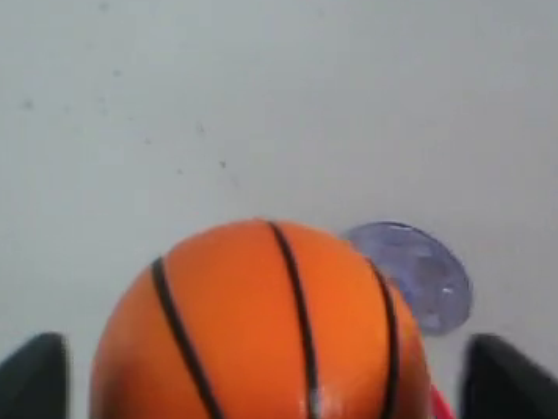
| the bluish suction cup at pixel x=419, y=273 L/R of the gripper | Right |
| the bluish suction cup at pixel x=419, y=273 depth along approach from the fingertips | 93 millimeters |
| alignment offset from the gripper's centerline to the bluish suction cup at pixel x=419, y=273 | 43 millimeters to the right / 28 millimeters down |
